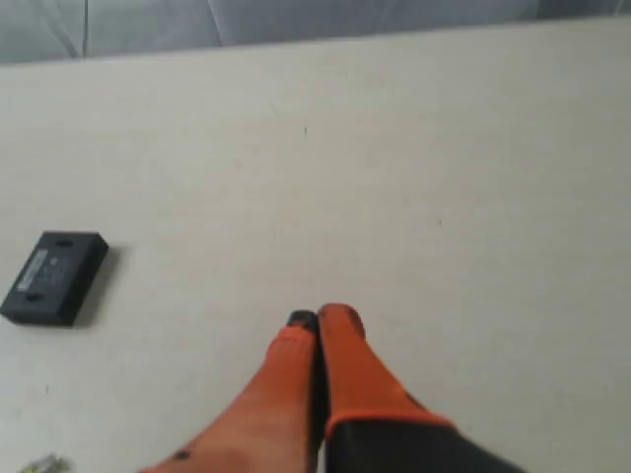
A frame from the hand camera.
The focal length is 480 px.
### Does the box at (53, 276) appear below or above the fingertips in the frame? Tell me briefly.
In the frame, the box at (53, 276) is above the fingertips.

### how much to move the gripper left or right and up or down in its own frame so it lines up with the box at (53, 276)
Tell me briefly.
Move 21.2 centimetres to the left and 11.3 centimetres down.

